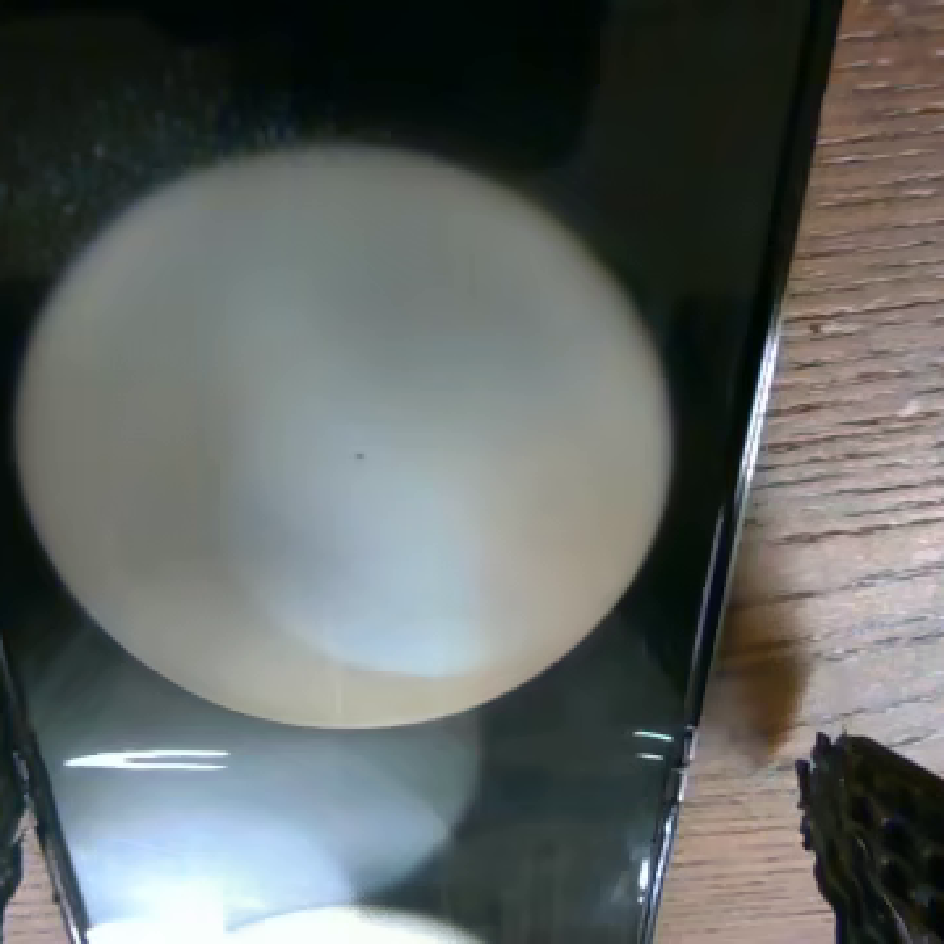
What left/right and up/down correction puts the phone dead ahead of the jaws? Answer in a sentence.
Go 0.5 cm right and 1.1 cm down.
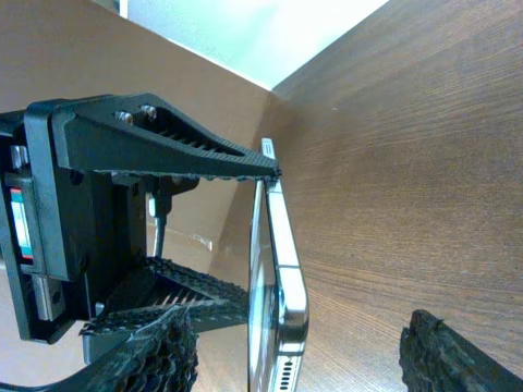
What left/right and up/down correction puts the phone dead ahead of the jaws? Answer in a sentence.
Go 0.5 cm left and 1.6 cm up.
